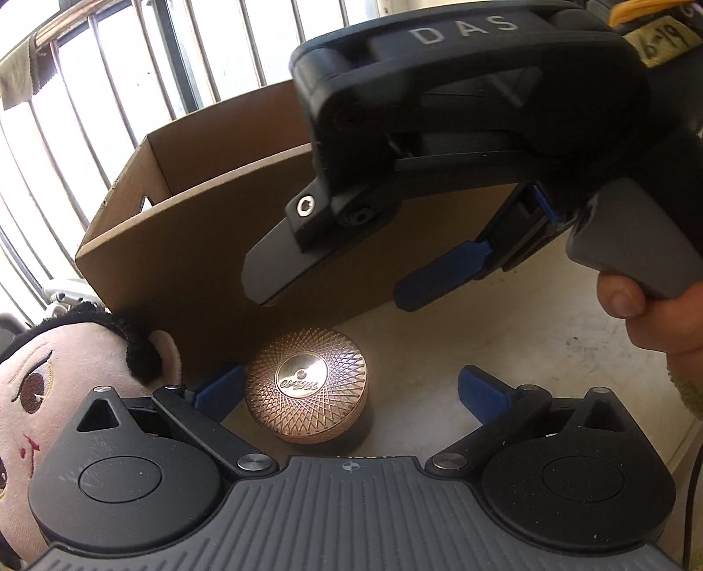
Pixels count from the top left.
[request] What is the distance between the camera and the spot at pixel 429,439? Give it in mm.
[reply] Somewhere near 154 mm.
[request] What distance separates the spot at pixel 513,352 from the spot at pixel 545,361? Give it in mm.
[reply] Close to 21 mm.
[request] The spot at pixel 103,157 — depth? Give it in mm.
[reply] About 552 mm from the camera.
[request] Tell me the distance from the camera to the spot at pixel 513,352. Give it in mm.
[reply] I'd estimate 179 mm.
